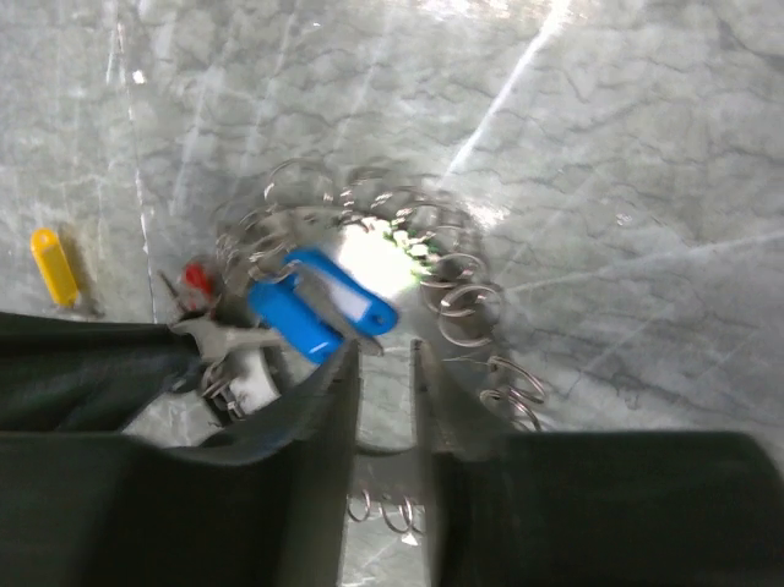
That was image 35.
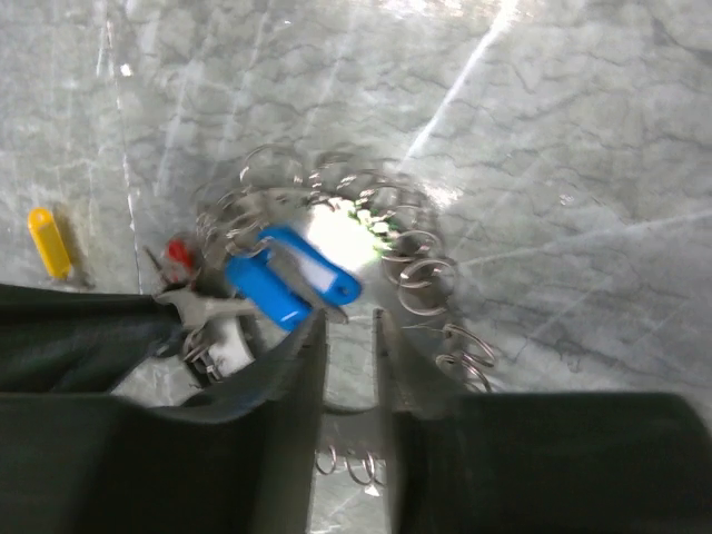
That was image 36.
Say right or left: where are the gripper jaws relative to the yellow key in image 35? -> right
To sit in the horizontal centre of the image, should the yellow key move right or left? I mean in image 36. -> right
